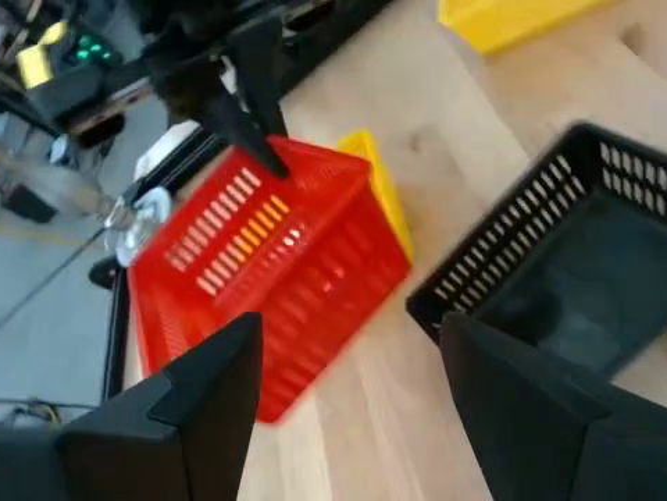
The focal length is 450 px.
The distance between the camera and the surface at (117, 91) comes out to 0.225 metres.
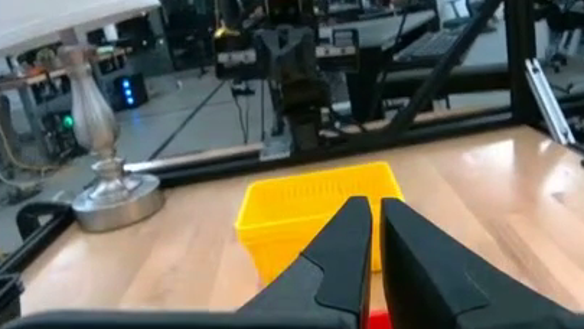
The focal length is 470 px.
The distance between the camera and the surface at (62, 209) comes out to 0.707 metres.
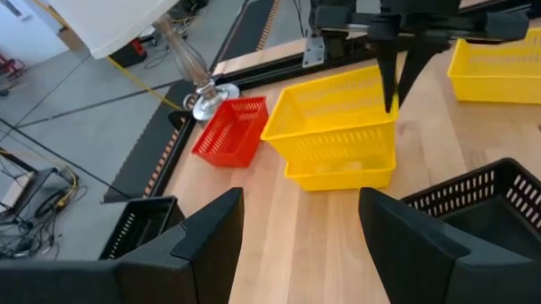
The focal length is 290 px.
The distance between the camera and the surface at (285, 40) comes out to 2.740 metres.
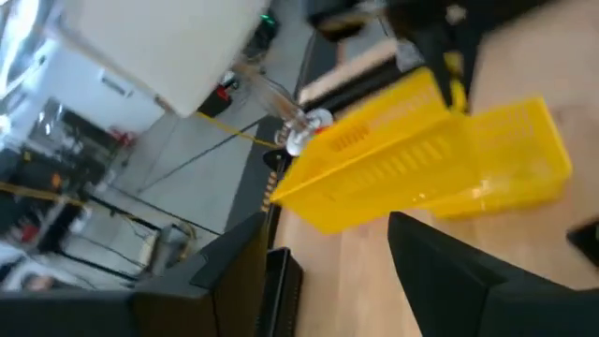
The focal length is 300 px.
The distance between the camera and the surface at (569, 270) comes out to 0.274 metres.
